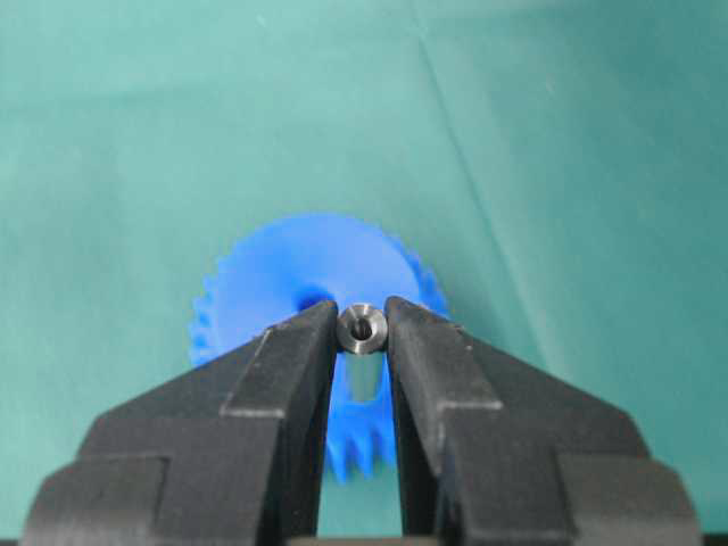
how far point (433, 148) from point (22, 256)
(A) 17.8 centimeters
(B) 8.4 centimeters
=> A
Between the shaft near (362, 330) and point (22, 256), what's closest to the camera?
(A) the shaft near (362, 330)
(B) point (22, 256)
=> A
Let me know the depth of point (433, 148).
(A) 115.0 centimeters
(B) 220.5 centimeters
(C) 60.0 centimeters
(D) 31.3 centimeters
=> D
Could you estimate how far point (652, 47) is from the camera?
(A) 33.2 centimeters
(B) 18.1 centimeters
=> A
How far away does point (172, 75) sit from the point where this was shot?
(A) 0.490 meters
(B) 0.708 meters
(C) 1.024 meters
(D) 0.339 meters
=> D
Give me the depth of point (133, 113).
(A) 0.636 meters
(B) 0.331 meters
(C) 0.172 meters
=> B
